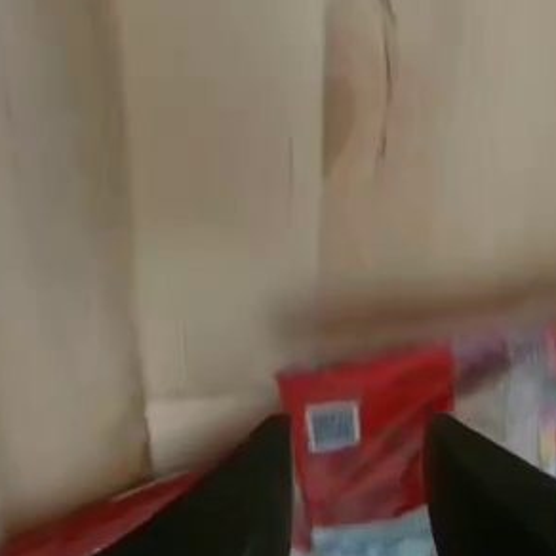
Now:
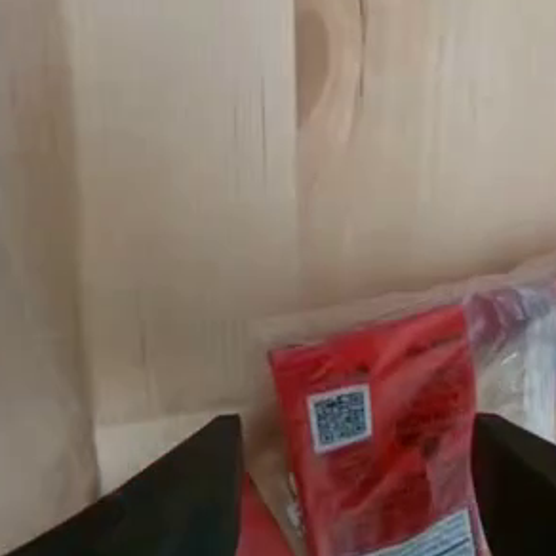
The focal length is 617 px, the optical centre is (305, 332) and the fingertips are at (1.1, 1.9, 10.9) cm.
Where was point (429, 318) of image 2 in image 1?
[418, 355]
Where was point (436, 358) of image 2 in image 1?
[422, 387]
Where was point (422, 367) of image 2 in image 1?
[408, 393]
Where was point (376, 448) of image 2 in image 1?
[363, 451]
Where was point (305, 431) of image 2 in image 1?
[303, 434]
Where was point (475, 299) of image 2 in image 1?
[463, 341]
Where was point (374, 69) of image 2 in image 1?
[397, 124]
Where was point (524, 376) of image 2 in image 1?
[507, 405]
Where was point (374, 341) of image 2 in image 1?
[367, 371]
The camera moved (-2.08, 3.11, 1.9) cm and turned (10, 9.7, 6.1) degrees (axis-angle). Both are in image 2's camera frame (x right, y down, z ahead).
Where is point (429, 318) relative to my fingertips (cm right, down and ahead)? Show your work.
In image 1: (418, 355)
Lens distortion: small
Without the rotation = (418, 355) rotated by (-10, -9.7, -6.1) degrees = (321, 457)
Shift in y = 457 − 318 = 139 px
Pixels from centre = 457 − 332 = 125 px
Depth = (focal length × move down − pixels from centre × move ahead) / shift = (617 × 3.11 − 125 × 1.9) / 139 = (1918.87 − 237.5) / 139 = 1681.37 / 139 = 12.1 cm
Right of the camera = (x − centre x) × depth / focal length = (429 − 305) × 12.1 / 617 = 2.4 cm
Down from the camera = (y − centre y) × depth / focal length = (318 − 332) × 12.1 / 617 = -0.3 cm
From the fingertips = (right, down, depth) − fingertips = (2.4, -0.3, 12.1) − (1.1, 1.9, 10.9) = (1.3, -2.2, 1.2) cm
Between the fingers? no
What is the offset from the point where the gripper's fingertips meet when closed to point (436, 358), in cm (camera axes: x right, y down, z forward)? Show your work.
In image 1: (422, 387)
Lens distortion: small
Without the rotation = (422, 387) rotated by (-10, -9.7, -6.1) degrees = (329, 489)
Shift in y = 489 − 358 = 131 px
Pixels from centre = 489 − 332 = 157 px
Depth = (focal length × move down − pixels from centre × move ahead) / shift = (617 × 3.11 − 157 × 1.9) / 131 = (1918.87 − 298.3) / 131 = 1620.57 / 131 = 12.4 cm
Right of the camera = (x − centre x) × depth / focal length = (436 − 305) × 12.4 / 617 = 2.6 cm
Down from the camera = (y − centre y) × depth / focal length = (358 − 332) × 12.4 / 617 = 0.5 cm
From the fingertips = (right, down, depth) − fingertips = (2.6, 0.5, 12.4) − (1.1, 1.9, 10.9) = (1.5, -1.4, 1.5) cm
Between the fingers? no
